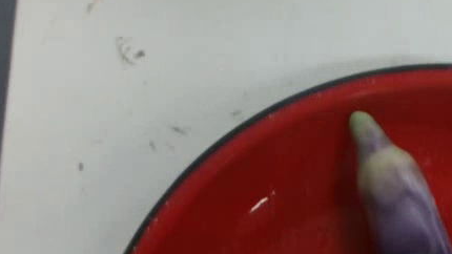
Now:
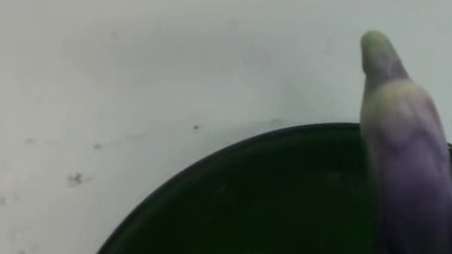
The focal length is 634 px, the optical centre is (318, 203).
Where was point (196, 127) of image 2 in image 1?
out of view
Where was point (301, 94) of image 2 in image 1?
out of view
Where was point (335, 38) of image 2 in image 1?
out of view
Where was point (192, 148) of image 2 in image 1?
out of view
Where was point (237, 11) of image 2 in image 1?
out of view
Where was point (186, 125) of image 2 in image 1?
out of view
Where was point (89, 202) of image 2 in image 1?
out of view
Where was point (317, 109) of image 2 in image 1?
out of view
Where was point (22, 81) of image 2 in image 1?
out of view
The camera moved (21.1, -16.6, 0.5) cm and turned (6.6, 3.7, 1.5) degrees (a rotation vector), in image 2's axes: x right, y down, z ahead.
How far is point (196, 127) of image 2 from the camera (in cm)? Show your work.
Match in image 1: out of view, so can't triangulate
Estimated depth ~ 30.6 cm
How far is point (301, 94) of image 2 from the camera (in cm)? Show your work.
Match in image 1: out of view, so can't triangulate
Estimated depth ~ 30.5 cm
